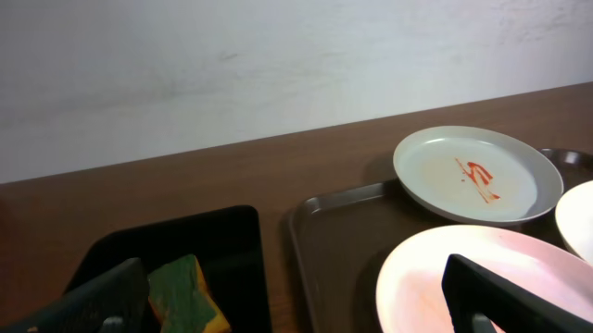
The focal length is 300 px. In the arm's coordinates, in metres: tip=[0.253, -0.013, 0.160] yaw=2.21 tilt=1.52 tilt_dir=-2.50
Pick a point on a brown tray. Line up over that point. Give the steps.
Brown tray: pixel (350, 225)
Going straight down, the gripper lands: below the picture
Gap right in the picture ≈ 0.044 m
Gap up in the picture ≈ 0.213 m
Picture right, in the arm's axes = (cos(yaw), sin(yaw)) = (cos(2.21), sin(2.21)) = (-0.597, 0.803)
Picture up, in the arm's axes = (-sin(yaw), cos(yaw)) = (-0.803, -0.597)
Move = gap right · picture right + gap up · picture up = 0.044 · (-0.597, 0.803) + 0.213 · (-0.803, -0.597) = (-0.197, -0.092) m
New position = tip + move = (0.253, -0.013) + (-0.197, -0.092) = (0.056, -0.105) m
Distance to move = √((-0.197)² + (-0.092)²) = 0.217 m
Lined up before the move (within 0.02 m)? 0.217 ≥ 0.02, so no
